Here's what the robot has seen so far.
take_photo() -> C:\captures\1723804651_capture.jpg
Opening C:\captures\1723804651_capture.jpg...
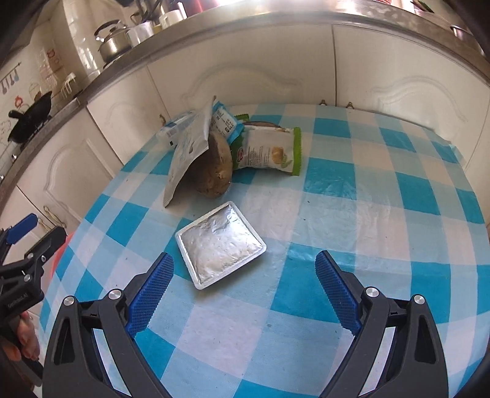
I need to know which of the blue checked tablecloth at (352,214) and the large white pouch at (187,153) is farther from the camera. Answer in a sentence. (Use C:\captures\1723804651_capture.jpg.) The large white pouch sits farther back.
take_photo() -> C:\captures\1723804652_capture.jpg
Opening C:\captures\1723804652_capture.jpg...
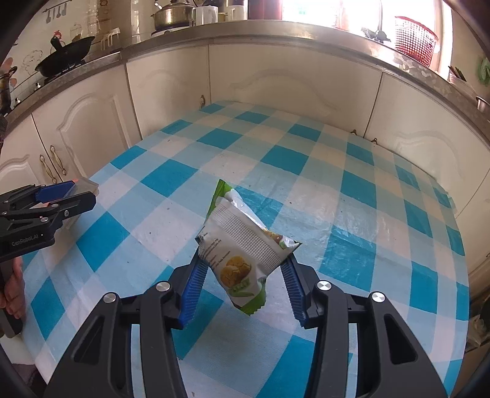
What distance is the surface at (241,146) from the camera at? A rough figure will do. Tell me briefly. Roughly 0.27m.
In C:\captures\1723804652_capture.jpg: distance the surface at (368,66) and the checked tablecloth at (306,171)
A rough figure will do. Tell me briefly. 0.27m
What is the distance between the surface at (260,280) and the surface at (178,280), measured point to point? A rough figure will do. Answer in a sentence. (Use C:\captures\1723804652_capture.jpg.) They're about 0.04m apart.
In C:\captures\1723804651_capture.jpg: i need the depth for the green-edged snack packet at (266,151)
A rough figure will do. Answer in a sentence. That's 0.19m.
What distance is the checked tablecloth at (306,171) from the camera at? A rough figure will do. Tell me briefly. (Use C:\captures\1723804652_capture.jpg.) Approximately 0.24m.
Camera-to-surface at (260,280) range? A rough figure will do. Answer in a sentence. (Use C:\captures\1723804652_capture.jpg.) That's 0.09m.
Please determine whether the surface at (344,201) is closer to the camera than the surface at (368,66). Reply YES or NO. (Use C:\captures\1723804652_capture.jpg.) YES.
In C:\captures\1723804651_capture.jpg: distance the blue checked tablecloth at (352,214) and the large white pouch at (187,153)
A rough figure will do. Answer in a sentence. I get 0.17m.
